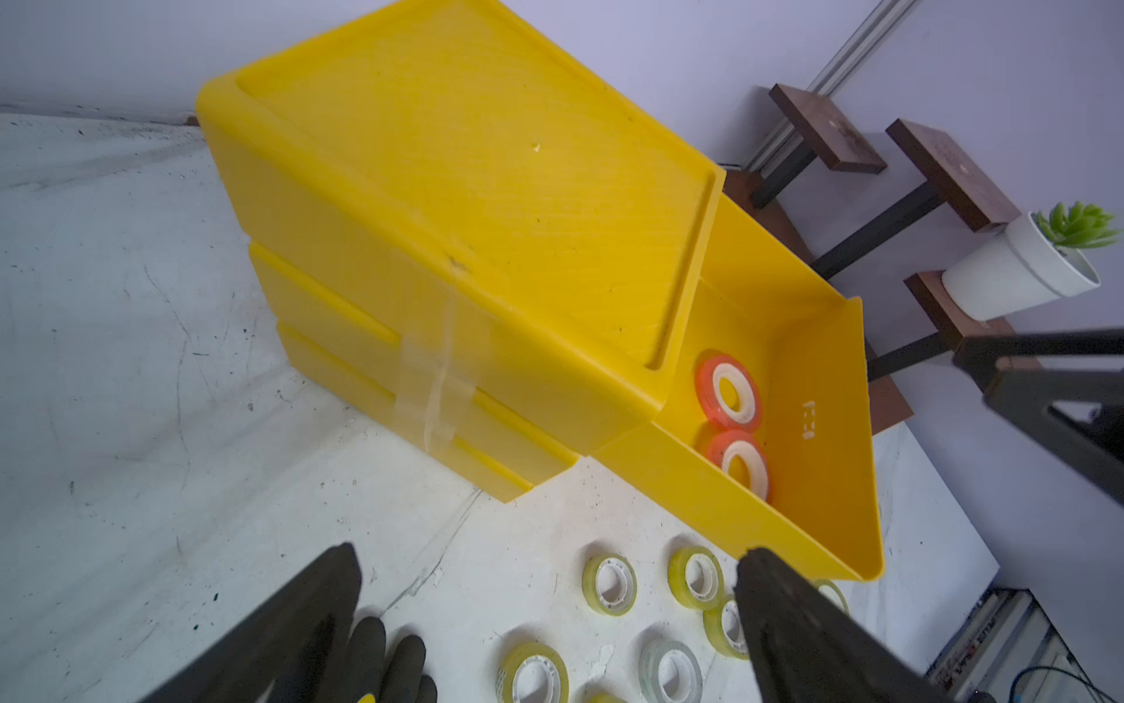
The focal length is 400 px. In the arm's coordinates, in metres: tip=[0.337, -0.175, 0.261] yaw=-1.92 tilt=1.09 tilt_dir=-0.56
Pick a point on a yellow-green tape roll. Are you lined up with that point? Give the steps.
Yellow-green tape roll: at (696, 584)
Spot straight below the gripper: (429, 605)
Gap right in the picture ~ 0.236 m
Gap up in the picture ~ 0.017 m
Picture right, in the arm's axes = (cos(yaw), sin(yaw)) = (cos(-1.92), sin(-1.92)) = (-0.342, -0.940)
Picture up, in the arm's axes = (-sin(yaw), cos(yaw)) = (0.940, -0.342)
Move = gap right * picture right + gap up * picture up = 0.236 * (-0.342, -0.940) + 0.017 * (0.940, -0.342) = (-0.065, -0.228) m
New position = tip + move = (0.337, -0.175) + (-0.065, -0.228) = (0.272, -0.403) m
Distance to move = sqrt((-0.065)**2 + (-0.228)**2) = 0.237 m
Lined up (within 0.02 m)? 0.237 >= 0.02, so no
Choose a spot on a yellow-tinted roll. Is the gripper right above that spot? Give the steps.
Yellow-tinted roll: at (528, 655)
Spot straight below the gripper: (429, 605)
Gap right in the picture ~ 0.071 m
Gap up in the picture ~ -0.028 m
Picture right, in the arm's axes = (cos(yaw), sin(yaw)) = (cos(-1.92), sin(-1.92)) = (-0.342, -0.940)
Picture up, in the arm's axes = (-sin(yaw), cos(yaw)) = (0.940, -0.342)
Move = gap right * picture right + gap up * picture up = 0.071 * (-0.342, -0.940) + (-0.028) * (0.940, -0.342) = (-0.051, -0.057) m
New position = tip + move = (0.337, -0.175) + (-0.051, -0.057) = (0.286, -0.232) m
Distance to move = sqrt((-0.051)**2 + (-0.057)**2) = 0.076 m
Lined up (within 0.02 m)? 0.076 >= 0.02, so no
